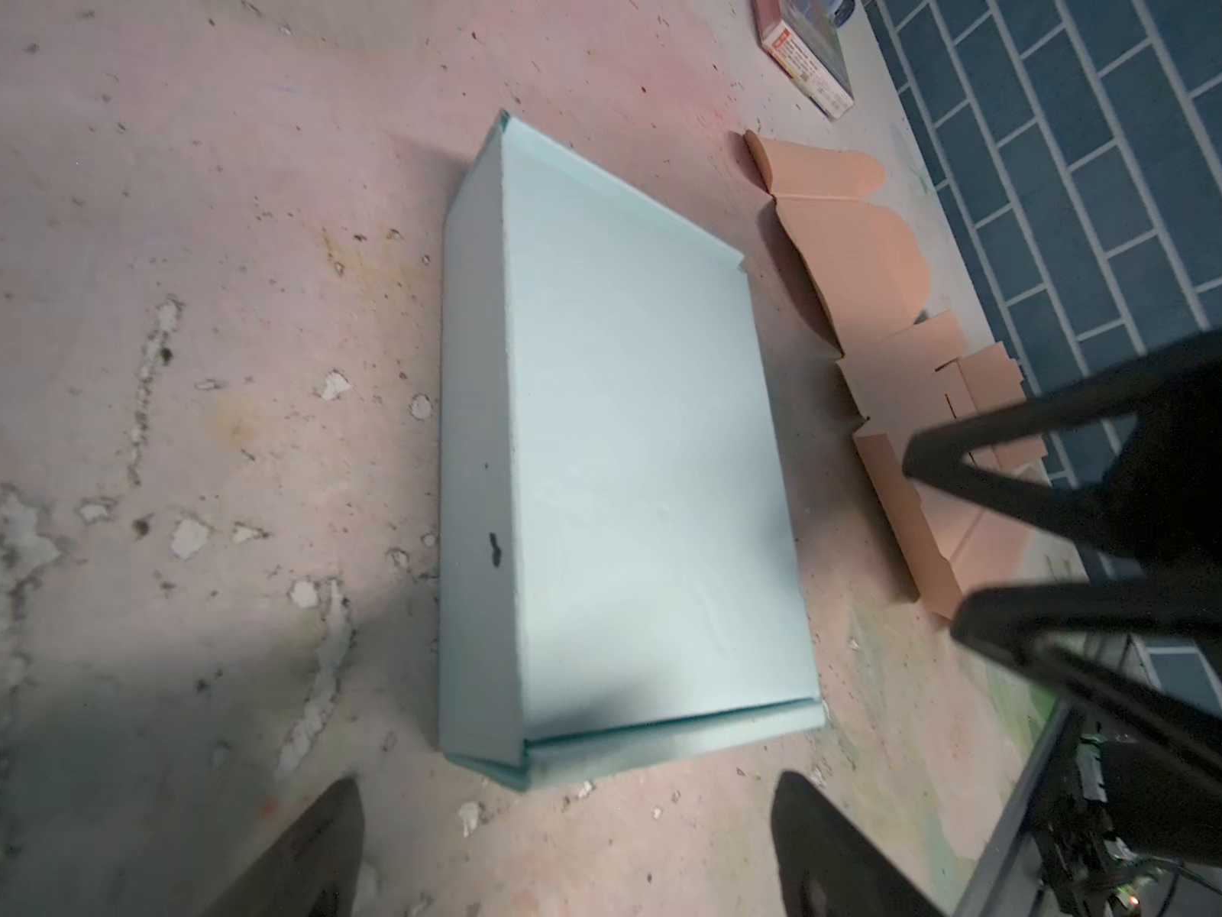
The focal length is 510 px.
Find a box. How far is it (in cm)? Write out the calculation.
Position in the image: (626, 644)
Edge pixels: (527, 126), (639, 766)
Size in the image = sqrt((639 - 527)^2 + (766 - 126)^2) = 650 px
Real size ≈ 15.6 cm
Distance from the camera = focal length * real size / size in the image = 510 * 15.6 / 650 = 12.2 cm
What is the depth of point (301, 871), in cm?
7.2
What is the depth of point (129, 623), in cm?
10.3
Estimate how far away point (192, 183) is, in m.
0.131
